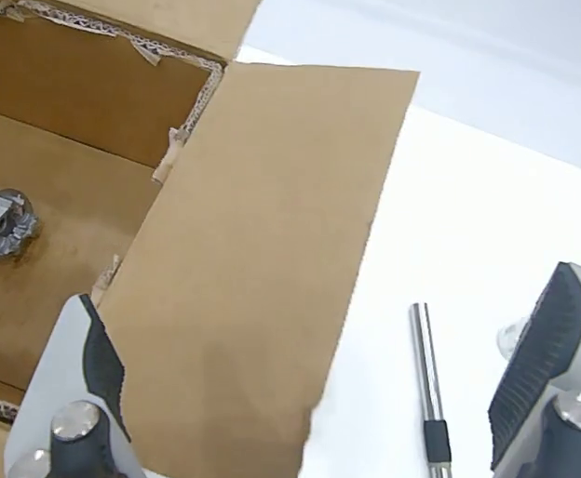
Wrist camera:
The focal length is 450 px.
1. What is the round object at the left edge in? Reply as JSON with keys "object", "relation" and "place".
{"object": "round object", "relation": "in", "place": "cardboard box"}
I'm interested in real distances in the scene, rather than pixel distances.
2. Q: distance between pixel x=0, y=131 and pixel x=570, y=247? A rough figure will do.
22 in
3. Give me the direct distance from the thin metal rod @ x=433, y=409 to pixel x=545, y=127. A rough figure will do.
49 in
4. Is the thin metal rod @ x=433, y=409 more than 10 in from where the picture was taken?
Yes
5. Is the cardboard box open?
Yes, it's open.
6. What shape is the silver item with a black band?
Long, thin and straight
